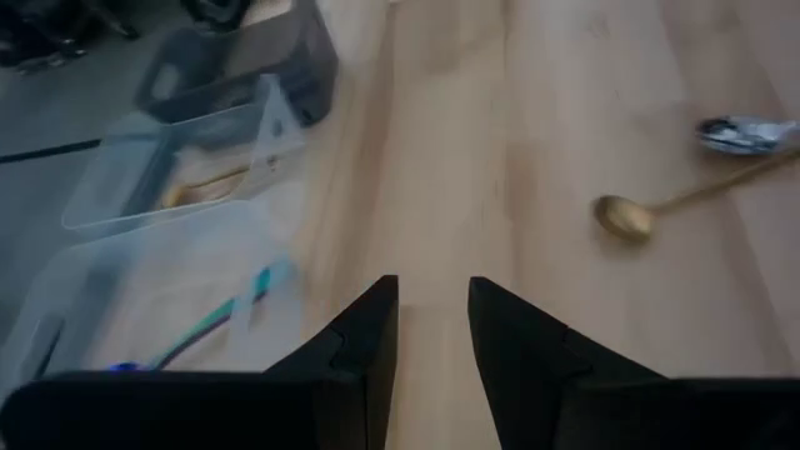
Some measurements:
Would moving the gripper 6.2 centimetres in its pointing direction leave it still before the gold spoon @ (x=626, y=218)?
yep
what's the side-to-side gap from the fingers to the gold spoon @ (x=626, y=218)
right: 13.1 centimetres
